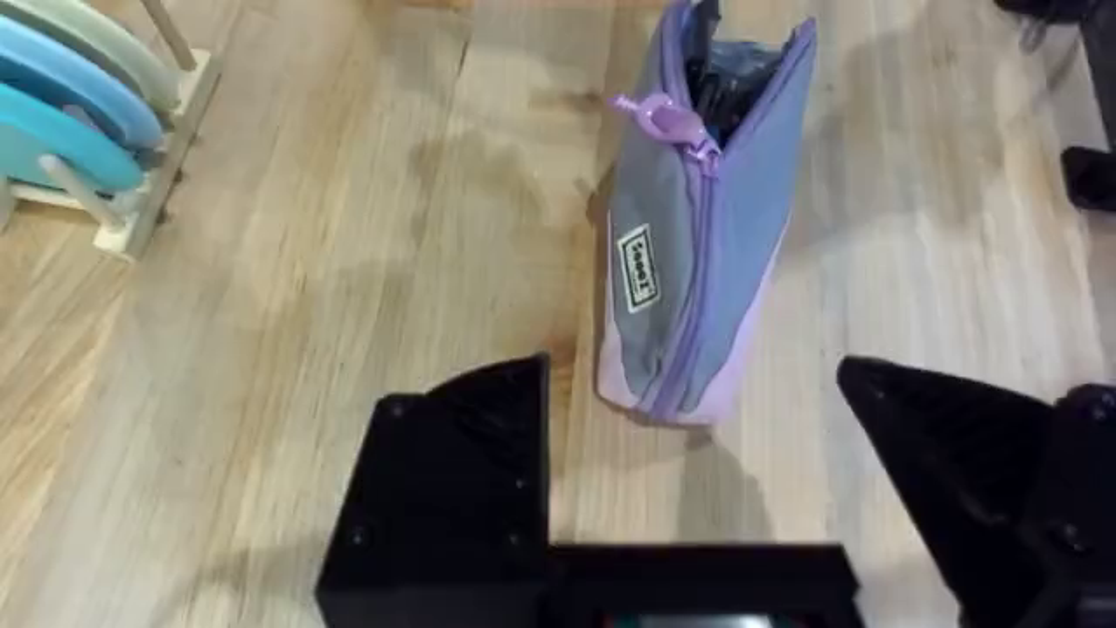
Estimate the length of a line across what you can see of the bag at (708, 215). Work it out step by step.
Actual span ≈ 8.2 cm
Edges: (610, 200), (783, 228)
Apparent span = √((783 − 610)² + (228 − 200)²) = 175 px
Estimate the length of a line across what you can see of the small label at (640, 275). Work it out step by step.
Actual span ≈ 3.7 cm
Edges: (633, 230), (645, 306)
Apparent span = √((645 − 633)² + (306 − 230)²) = 77 px
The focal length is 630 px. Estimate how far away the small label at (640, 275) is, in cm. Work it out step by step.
Depth = focal length × actual span / apparent span = 630 × 3.7 / 77 = 30.3 cm
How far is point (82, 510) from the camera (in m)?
0.28
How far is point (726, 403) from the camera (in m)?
0.31
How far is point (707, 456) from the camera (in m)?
0.33
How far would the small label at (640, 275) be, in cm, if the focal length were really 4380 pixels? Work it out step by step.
Depth = focal length × actual span / apparent span = 4380 × 3.7 / 77 = 210.5 cm
